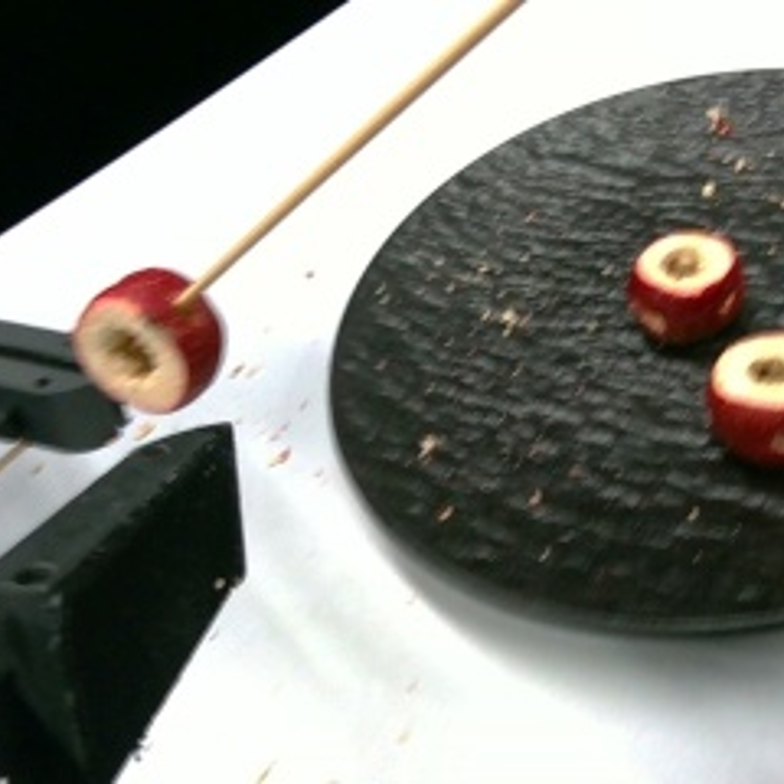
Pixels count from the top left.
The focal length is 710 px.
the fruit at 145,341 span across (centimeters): 3
